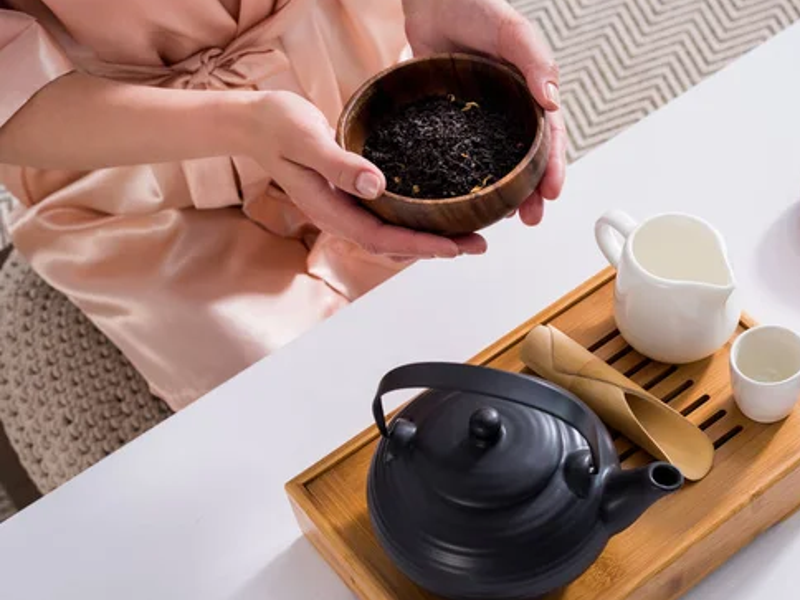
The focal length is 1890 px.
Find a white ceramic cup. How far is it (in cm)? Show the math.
Pixel: (767, 372)
Edge pixels: (762, 422), (774, 326)
Size in the image = sqrt((774 - 762)^2 + (422 - 326)^2) = 97 px
Actual size ≈ 6.0 cm
Distance = focal length * actual size / size in the image = 1890 * 6.0 / 97 = 116.9 cm
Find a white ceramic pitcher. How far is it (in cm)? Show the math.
Pixel: (670, 285)
Edge pixels: (619, 210), (709, 354)
Size in the image = sqrt((709 - 619)^2 + (354 - 210)^2) = 170 px
Actual size ≈ 10.6 cm
Distance = focal length * actual size / size in the image = 1890 * 10.6 / 170 = 117.8 cm
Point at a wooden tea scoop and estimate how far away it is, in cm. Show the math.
Pixel: (619, 400)
Edge pixels: (528, 336), (711, 466)
Size in the image = sqrt((711 - 528)^2 + (466 - 336)^2) = 224 px
Actual size ≈ 13.9 cm
Distance = focal length * actual size / size in the image = 1890 * 13.9 / 224 = 117.3 cm
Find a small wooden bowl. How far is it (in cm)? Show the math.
Pixel: (466, 88)
Edge pixels: (372, 78), (526, 197)
Size in the image = sqrt((526 - 372)^2 + (197 - 78)^2) = 195 px
Actual size ≈ 12.3 cm
Distance = focal length * actual size / size in the image = 1890 * 12.3 / 195 = 119.2 cm
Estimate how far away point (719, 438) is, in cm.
115.8
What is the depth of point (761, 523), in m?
1.16
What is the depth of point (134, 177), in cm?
144.4
